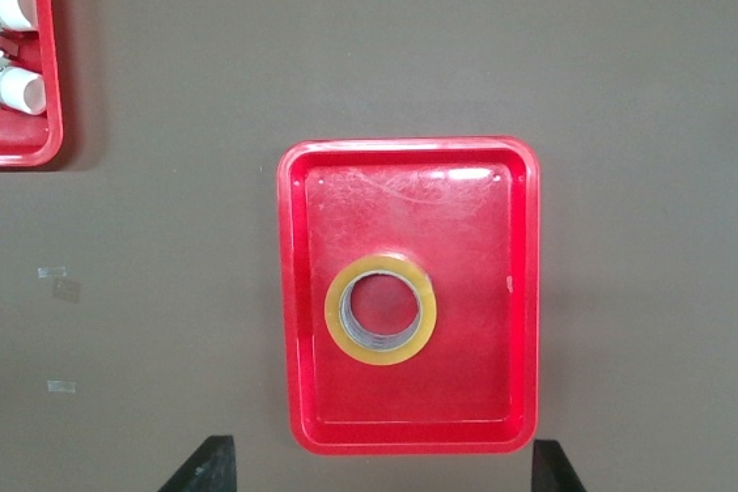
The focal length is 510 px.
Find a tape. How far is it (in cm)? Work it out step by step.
Position in the image: (376, 350)
Edge pixels: (325, 309), (436, 309)
Size in pixels = 436 - 325 = 111 px
Real size ~ 11.1 cm
Distance = focal length * real size / size in pixels = 510 * 11.1 / 111 = 51.0 cm
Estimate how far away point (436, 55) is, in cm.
52.3
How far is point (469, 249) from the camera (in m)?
0.545
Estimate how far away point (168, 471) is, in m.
0.581
